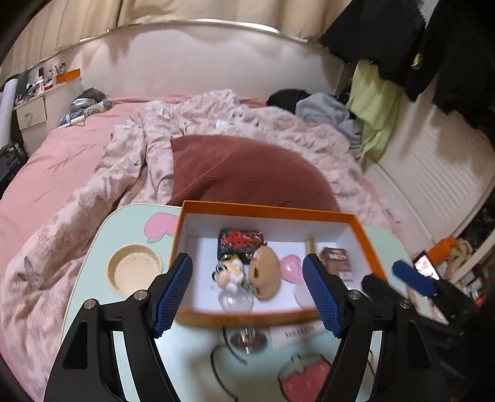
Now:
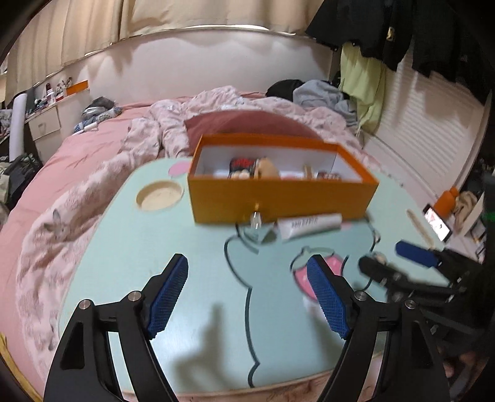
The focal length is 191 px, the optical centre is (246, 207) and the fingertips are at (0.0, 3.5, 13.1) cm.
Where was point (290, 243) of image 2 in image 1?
[280, 351]
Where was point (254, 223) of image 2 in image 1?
[244, 333]
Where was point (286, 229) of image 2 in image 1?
[278, 339]
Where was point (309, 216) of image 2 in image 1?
[304, 323]
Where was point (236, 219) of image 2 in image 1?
[223, 323]
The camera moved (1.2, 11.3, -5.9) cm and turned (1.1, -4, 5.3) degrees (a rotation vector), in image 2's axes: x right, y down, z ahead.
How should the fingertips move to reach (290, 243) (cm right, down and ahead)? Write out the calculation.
In image 1: (280, 351)
Lens distortion: too large to triangulate
Depth ≈ 21.4 cm
Right of the camera ≈ 5.1 cm
Down from the camera ≈ 4.2 cm
Offset = (right, down, depth) - fingertips = (5.1, 4.2, 21.4) - (0.0, 3.5, 13.1) = (5.1, 0.7, 8.3) cm
Between the fingers? no
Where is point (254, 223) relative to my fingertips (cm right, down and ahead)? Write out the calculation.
In image 1: (244, 333)
Lens distortion: too large to triangulate
Depth ≈ 21.2 cm
Right of the camera = (x - centre x) × depth / focal length = (254 - 246) × 21.2 / 191 = 0.9 cm
Down from the camera = (y - centre y) × depth / focal length = (223 - 207) × 21.2 / 191 = 1.8 cm
Offset = (right, down, depth) - fingertips = (0.9, 1.8, 21.2) - (0.0, 3.5, 13.1) = (0.9, -1.7, 8.1) cm
Between the fingers? no
